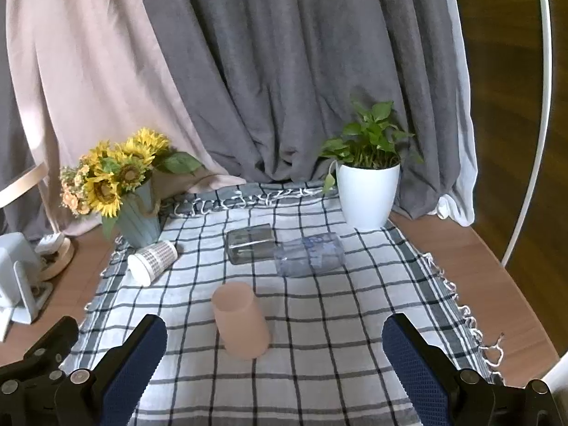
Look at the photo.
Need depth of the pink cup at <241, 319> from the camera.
35.2 centimetres
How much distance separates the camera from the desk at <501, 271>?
44.9 centimetres
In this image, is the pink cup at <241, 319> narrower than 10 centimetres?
Yes
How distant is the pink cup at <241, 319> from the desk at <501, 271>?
52.3 centimetres
